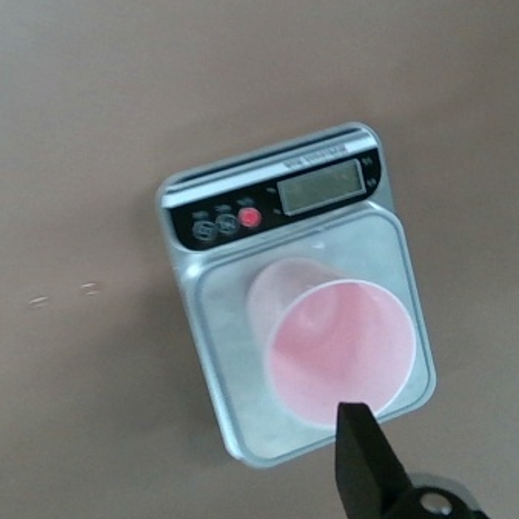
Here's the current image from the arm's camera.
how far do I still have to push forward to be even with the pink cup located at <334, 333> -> Close to 21.2 cm.
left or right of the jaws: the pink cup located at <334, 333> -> Right!
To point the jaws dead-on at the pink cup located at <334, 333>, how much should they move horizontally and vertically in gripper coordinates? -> The gripper should go 9.6 cm right and 4.8 cm down.
